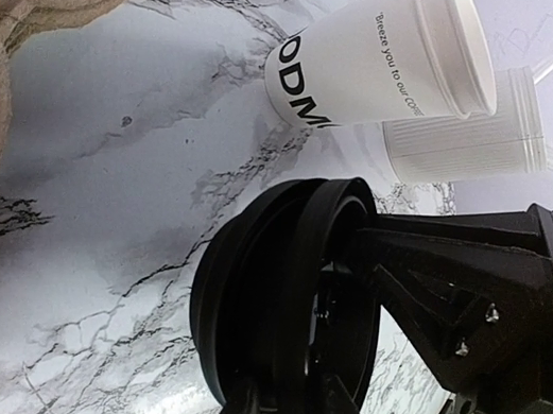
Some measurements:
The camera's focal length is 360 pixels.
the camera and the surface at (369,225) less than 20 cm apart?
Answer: yes
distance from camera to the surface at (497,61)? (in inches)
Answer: approx. 20.0 in
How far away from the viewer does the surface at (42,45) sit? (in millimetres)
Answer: approx. 119 mm
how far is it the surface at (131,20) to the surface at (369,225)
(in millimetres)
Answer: approx. 148 mm
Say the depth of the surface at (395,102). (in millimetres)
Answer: approx. 171 mm
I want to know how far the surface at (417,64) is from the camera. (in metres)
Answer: approx. 0.146 m
